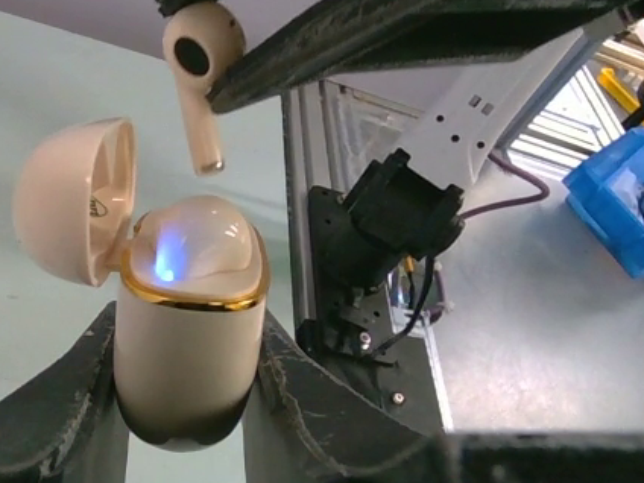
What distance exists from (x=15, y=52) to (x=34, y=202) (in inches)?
25.29

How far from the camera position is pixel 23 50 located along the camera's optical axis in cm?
63.8

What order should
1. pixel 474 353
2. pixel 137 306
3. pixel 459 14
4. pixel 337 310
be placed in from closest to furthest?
pixel 137 306
pixel 459 14
pixel 337 310
pixel 474 353

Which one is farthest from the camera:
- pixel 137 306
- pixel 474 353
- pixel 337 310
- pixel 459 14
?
pixel 474 353

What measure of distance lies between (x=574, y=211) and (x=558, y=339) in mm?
240

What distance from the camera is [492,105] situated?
0.49m

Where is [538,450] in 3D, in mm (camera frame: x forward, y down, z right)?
(36, 11, 11)

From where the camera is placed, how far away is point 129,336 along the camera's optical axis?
9.0cm

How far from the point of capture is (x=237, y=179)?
0.66 meters

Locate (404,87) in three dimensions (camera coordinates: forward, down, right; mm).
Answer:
(865, -196, 101)

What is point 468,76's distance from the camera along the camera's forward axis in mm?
491

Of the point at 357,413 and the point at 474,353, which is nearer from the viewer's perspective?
the point at 357,413

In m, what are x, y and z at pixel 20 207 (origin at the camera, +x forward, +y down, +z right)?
(0.085, -0.005, -0.042)

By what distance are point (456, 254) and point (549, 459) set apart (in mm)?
705

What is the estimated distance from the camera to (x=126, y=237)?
0.326 ft

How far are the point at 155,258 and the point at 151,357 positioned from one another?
0.046 ft

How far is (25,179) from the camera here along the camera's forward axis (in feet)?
0.28

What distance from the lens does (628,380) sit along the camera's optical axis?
0.72m

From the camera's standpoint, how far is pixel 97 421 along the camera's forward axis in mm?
89

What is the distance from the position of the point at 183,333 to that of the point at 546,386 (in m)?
0.63

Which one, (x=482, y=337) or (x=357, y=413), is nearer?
(x=357, y=413)

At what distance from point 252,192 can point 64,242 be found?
575mm

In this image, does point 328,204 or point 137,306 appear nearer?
point 137,306
